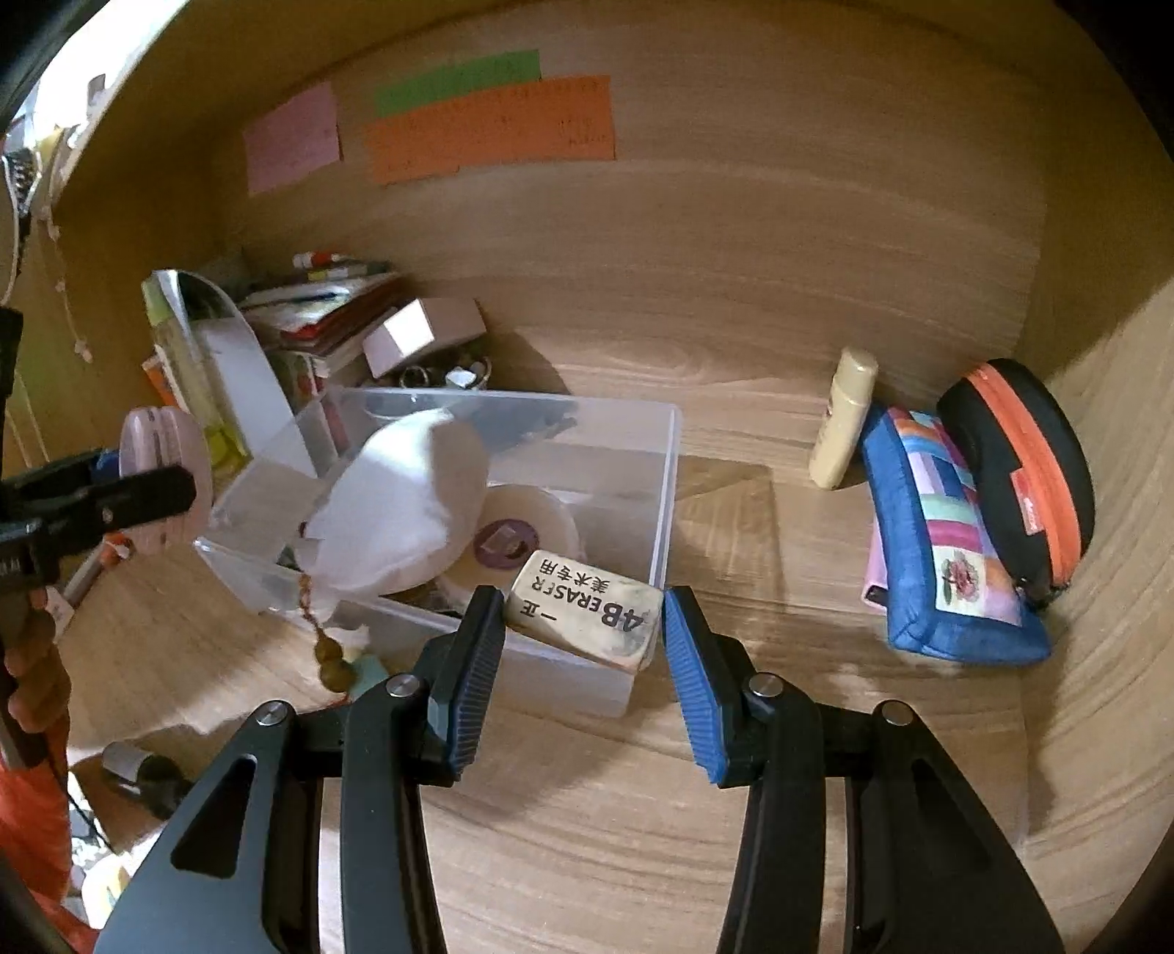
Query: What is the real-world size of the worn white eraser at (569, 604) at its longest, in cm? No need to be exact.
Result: Around 4 cm.
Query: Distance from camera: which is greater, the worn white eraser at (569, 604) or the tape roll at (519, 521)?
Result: The tape roll.
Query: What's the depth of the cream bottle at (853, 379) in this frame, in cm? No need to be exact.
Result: Around 23 cm.
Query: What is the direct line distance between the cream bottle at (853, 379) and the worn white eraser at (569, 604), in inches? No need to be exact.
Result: Around 9 in.
